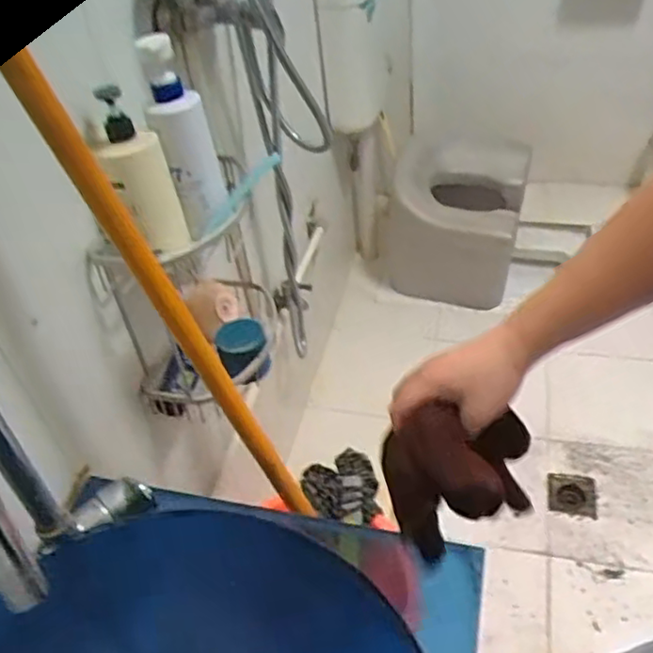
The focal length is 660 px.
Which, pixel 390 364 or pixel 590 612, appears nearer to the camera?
pixel 590 612

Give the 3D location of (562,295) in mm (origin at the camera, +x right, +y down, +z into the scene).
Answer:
(177, -23, 494)

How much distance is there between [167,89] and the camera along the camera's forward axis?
692 mm

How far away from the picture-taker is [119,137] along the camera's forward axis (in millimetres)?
660

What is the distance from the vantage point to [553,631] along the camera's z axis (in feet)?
3.95

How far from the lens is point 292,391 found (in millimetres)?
1513

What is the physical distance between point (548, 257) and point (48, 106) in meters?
1.78

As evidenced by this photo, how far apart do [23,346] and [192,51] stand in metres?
0.43

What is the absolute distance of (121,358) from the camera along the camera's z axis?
799 millimetres

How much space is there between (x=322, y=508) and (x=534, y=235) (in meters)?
1.26

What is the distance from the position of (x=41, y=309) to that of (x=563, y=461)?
47.14 inches

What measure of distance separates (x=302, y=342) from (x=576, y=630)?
74.0 cm

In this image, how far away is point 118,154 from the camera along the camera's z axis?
2.244 feet

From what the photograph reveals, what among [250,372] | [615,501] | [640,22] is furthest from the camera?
[640,22]

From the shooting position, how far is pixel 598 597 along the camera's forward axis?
1.25 m

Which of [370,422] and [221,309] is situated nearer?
[221,309]

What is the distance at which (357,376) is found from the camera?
1588 millimetres

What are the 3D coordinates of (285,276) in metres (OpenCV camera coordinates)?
(-0.080, -0.098, 1.281)

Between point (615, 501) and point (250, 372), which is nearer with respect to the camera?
point (250, 372)

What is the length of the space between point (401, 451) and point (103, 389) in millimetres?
382

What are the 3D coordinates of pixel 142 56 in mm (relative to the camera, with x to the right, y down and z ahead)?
(-184, -269, 656)

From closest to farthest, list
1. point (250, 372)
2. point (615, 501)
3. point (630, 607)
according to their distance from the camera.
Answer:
point (250, 372) → point (630, 607) → point (615, 501)

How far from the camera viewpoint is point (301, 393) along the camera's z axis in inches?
60.39
